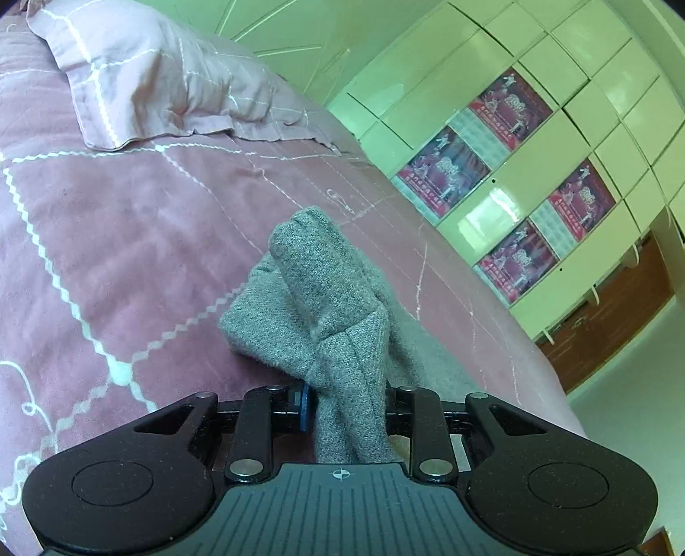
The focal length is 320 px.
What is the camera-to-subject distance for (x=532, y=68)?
1.46 meters

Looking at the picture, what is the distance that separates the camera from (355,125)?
182.2 centimetres

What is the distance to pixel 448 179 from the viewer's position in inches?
71.95

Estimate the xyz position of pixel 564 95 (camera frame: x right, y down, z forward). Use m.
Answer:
(1.397, -1.200, 1.461)

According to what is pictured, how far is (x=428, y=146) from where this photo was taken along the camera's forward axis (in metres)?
1.79

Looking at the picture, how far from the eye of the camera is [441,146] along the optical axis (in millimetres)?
1772

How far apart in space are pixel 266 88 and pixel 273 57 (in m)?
0.65

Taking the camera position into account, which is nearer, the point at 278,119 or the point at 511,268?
the point at 278,119

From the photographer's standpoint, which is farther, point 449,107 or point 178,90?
point 449,107

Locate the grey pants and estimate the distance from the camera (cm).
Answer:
[337, 318], 11.1 cm

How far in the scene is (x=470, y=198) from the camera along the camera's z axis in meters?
1.83

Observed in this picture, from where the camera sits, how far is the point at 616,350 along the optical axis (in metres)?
2.31

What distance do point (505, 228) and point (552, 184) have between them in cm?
45.0

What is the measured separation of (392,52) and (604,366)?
3.30 m

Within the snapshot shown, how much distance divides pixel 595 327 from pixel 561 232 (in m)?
1.26

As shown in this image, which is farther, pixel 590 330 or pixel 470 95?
pixel 590 330

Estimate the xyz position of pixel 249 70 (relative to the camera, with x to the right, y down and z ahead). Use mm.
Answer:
(-142, -325, 415)

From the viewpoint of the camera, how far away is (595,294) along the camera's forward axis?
191.2 cm
